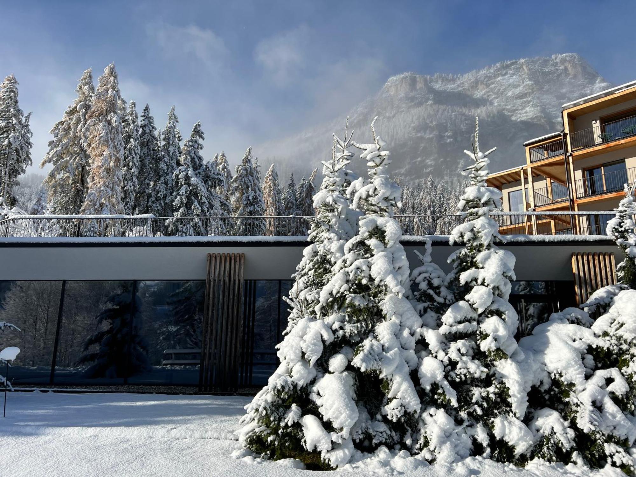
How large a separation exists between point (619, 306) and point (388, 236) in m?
3.91

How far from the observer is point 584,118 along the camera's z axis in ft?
72.1

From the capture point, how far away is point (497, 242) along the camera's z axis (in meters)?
10.5

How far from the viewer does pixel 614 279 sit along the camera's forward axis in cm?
1028

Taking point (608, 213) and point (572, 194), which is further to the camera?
point (572, 194)

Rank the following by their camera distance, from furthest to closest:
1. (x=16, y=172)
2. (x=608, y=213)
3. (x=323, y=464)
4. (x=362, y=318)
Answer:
(x=16, y=172) > (x=608, y=213) > (x=362, y=318) > (x=323, y=464)

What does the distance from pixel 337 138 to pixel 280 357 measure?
4134mm

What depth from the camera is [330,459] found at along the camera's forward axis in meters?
5.37

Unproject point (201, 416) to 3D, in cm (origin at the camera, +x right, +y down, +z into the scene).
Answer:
(-214, 327, 742)

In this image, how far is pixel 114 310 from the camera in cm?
1149

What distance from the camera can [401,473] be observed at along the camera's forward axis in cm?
514

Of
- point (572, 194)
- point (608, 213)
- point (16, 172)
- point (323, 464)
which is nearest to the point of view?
point (323, 464)

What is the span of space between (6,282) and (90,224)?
849 cm

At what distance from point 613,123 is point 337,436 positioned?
2308 centimetres

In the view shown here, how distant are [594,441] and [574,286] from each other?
615cm

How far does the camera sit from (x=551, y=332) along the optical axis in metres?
6.73

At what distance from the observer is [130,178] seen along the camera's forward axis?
26.2 metres

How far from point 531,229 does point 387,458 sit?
16.8 meters

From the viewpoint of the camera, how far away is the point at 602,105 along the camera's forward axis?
21.1 m

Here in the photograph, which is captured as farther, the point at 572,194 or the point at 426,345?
the point at 572,194

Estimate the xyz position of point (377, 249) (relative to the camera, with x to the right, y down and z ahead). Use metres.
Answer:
(0.99, 0.19, 6.68)

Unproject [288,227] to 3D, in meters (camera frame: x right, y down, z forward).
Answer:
(-1.05, -0.38, 14.43)

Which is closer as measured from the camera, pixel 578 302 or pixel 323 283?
pixel 323 283
